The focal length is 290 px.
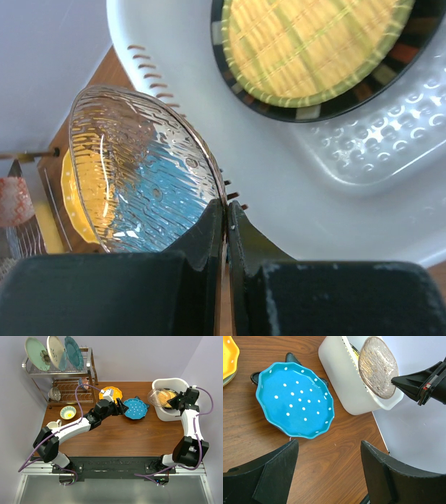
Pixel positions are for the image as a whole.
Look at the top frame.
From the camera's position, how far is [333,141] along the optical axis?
0.987 ft

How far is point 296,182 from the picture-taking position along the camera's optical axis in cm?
29.8

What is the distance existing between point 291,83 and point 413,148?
12.9 cm

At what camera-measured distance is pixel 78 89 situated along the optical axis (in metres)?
0.576

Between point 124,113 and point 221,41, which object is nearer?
point 124,113

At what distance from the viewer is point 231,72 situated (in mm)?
308

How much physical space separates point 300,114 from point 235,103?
0.242ft

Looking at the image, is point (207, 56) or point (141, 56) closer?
point (141, 56)

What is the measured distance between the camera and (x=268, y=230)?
0.218 meters

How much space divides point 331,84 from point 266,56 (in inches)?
3.00

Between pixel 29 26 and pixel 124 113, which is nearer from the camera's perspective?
pixel 124 113

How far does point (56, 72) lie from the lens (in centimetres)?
51.3

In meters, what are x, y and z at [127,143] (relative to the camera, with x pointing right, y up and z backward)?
(-0.059, 0.015, -0.177)

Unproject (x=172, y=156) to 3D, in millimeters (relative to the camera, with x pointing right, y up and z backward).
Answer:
(-28, 6, -156)

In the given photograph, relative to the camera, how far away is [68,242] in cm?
60.8

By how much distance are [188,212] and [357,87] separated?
0.178m

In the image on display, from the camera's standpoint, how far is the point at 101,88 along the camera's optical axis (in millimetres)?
162

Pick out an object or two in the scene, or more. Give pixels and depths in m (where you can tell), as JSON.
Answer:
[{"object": "yellow gridded plate", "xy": [316, 43], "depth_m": 0.257}, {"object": "glass plate", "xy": [140, 173]}]
